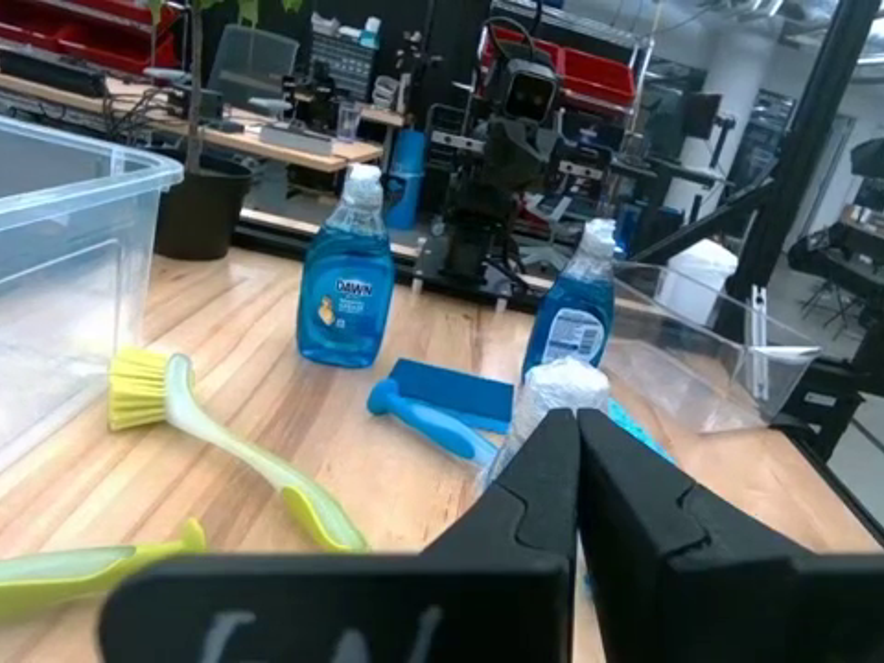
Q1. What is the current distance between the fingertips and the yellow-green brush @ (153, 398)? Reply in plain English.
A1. The gap from the gripper tips to the yellow-green brush @ (153, 398) is around 34.5 centimeters.

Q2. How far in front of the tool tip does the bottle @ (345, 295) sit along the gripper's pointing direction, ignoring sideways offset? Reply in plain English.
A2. To be level with the bottle @ (345, 295), the gripper must still advance 37.2 centimeters.

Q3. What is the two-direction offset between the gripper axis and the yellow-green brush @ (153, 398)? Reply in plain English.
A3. To line the gripper up with the yellow-green brush @ (153, 398) in its own frame, it should move 23.7 centimeters to the left and 10.3 centimeters down.

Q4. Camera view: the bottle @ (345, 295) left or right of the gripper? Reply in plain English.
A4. Relative to the gripper, the bottle @ (345, 295) is on the left.

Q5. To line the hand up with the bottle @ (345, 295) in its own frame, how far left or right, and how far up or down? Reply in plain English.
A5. In the tool frame, pointing the fingers straight at the bottle @ (345, 295) calls for a shift of 15.7 centimeters to the left and 7.9 centimeters down.

